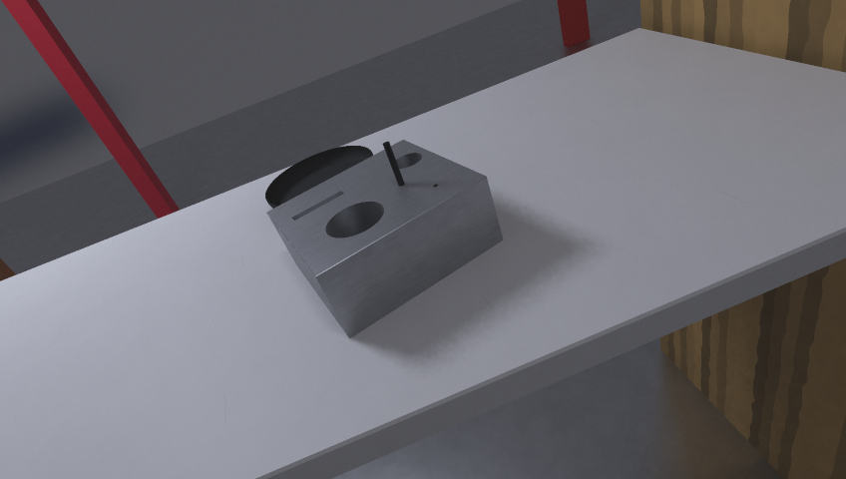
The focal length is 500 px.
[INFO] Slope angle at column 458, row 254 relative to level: 90°
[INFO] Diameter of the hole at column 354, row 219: 5.3 cm
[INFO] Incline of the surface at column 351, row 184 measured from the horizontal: 0°
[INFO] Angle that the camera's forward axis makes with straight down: 57°
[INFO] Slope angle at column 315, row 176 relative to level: 2°
